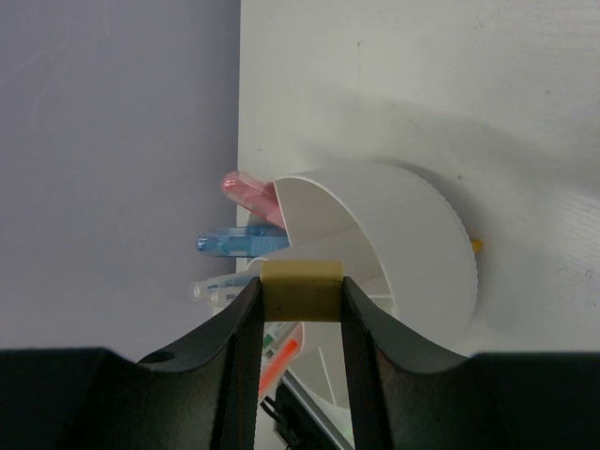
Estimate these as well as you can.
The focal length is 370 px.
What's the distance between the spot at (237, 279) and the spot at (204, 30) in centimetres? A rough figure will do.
35 cm
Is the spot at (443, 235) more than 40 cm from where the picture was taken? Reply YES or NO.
NO
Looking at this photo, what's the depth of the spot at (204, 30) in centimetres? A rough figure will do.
41 cm
